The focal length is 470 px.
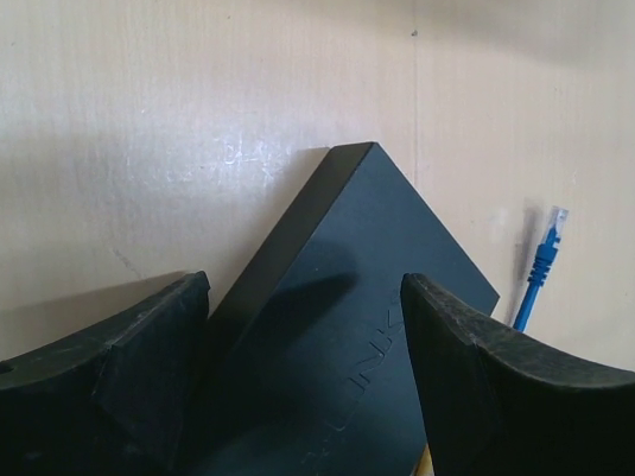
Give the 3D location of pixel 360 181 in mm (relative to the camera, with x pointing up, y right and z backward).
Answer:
(18, 14, -149)

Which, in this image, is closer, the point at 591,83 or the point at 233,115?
the point at 233,115

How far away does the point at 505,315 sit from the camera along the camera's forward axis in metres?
0.24

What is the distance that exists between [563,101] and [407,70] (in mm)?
125

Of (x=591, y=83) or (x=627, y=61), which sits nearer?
(x=591, y=83)

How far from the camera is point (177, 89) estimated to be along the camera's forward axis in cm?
14.0

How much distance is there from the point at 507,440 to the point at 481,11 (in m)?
0.21

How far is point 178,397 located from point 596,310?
28.5 cm

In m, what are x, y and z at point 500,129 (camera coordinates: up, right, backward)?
(0.054, 0.092, -0.231)

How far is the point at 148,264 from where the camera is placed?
13.9 centimetres

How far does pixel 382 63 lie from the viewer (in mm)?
185

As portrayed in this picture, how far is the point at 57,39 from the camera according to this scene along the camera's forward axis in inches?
4.77

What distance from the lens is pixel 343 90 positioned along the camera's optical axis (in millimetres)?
175

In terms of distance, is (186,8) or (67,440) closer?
(67,440)

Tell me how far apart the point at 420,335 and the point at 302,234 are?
4.8 centimetres

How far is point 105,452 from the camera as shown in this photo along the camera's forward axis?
81 mm

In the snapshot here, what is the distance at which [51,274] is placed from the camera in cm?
12.5

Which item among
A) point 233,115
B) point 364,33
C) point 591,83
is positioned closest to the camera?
point 233,115

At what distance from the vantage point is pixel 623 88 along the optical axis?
30.4 centimetres

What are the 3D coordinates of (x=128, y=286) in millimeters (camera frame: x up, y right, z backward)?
(-14, -55, -136)

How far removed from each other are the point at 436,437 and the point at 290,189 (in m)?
0.09

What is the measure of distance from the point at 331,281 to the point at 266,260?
22mm

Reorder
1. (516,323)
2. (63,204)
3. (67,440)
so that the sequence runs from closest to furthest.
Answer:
(67,440), (63,204), (516,323)
